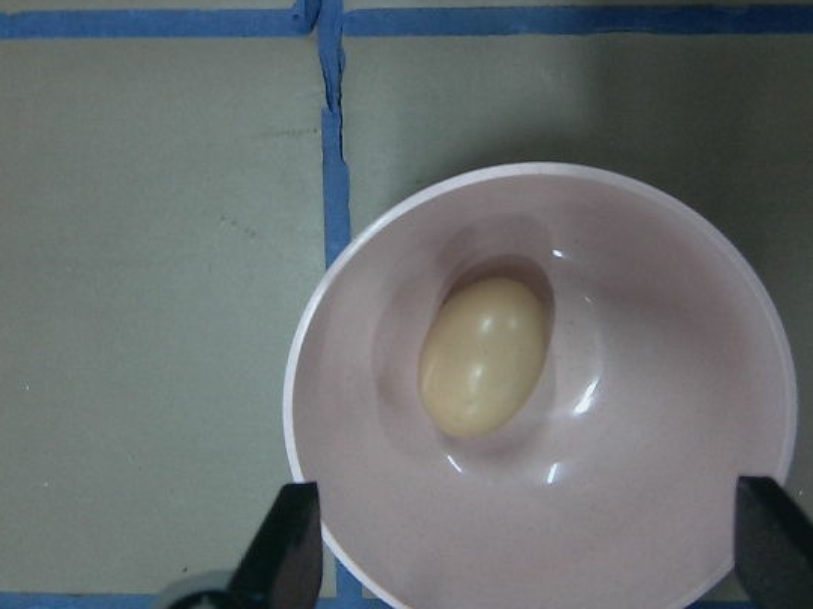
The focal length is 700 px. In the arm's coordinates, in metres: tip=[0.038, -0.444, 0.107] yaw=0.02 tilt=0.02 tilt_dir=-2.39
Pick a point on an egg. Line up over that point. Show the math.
Egg: pixel (486, 341)
Spot straight below the gripper: (509, 386)
Error right in the picture ≈ -0.008 m
Error up in the picture ≈ 0.015 m
Picture right, in the arm's axes = (cos(yaw), sin(yaw)) = (cos(0.02), sin(0.02)) = (1.000, 0.020)
Picture up, in the arm's axes = (-sin(yaw), cos(yaw)) = (-0.020, 1.000)
Move = error right × picture right + error up × picture up = -0.008 × (1.000, 0.020) + 0.015 × (-0.020, 1.000) = (-0.008, 0.015) m
New position = tip + move = (0.038, -0.444) + (-0.008, 0.015) = (0.030, -0.429) m
Length of the move = √((-0.008)² + 0.015²) = 0.017 m
Lined up already (within 0.02 m)? 0.017 < 0.02, so yes
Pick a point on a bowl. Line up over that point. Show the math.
Bowl: pixel (593, 502)
Spot straight below the gripper: (509, 386)
Error right in the picture ≈ 0.029 m
Error up in the picture ≈ -0.047 m
Picture right, in the arm's axes = (cos(yaw), sin(yaw)) = (cos(0.02), sin(0.02)) = (1.000, 0.020)
Picture up, in the arm's axes = (-sin(yaw), cos(yaw)) = (-0.020, 1.000)
Move = error right × picture right + error up × picture up = 0.029 × (1.000, 0.020) + (-0.047) × (-0.020, 1.000) = (0.030, -0.046) m
New position = tip + move = (0.038, -0.444) + (0.030, -0.046) = (0.068, -0.490) m
Length of the move = √(0.030² + (-0.046)²) = 0.055 m
Lined up already (within 0.02 m)? 0.055 ≥ 0.02, so no
